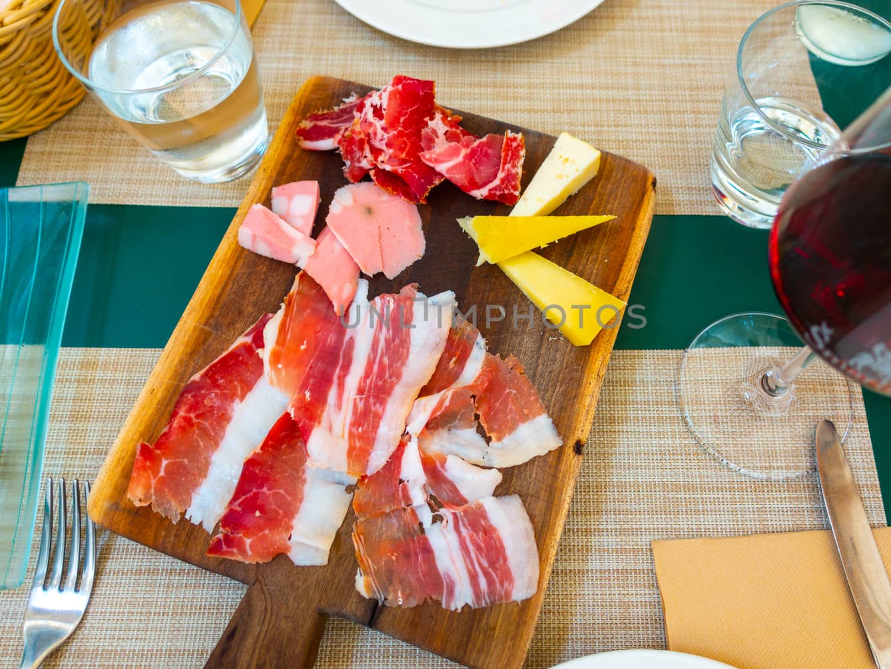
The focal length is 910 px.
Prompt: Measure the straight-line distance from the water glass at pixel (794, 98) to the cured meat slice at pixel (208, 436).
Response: Around 304 mm

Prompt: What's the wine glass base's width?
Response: Around 77 mm

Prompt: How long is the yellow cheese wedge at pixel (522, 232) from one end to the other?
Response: Around 61 mm

